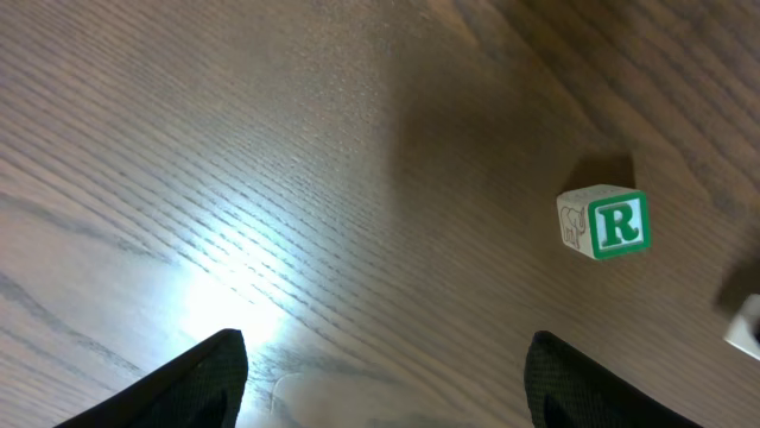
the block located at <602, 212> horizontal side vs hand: Right.
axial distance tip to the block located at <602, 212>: 9.5 centimetres.
